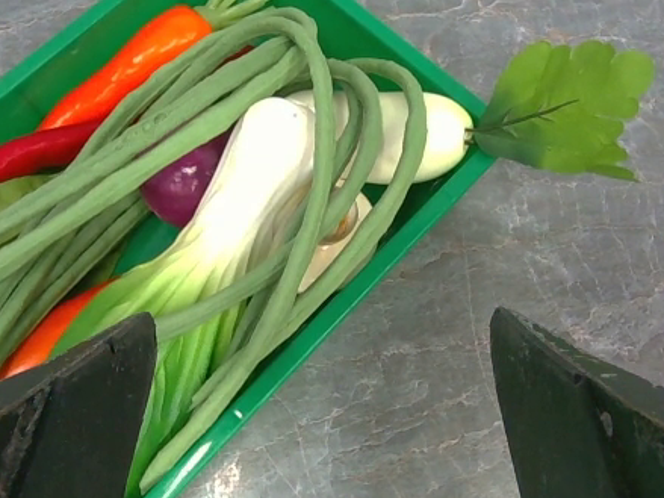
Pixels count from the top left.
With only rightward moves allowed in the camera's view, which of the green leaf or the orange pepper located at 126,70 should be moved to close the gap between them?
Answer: the orange pepper
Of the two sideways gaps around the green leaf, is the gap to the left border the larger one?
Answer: yes
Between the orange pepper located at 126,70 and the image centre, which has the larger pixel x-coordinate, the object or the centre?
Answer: the centre
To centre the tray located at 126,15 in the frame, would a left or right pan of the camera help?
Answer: left
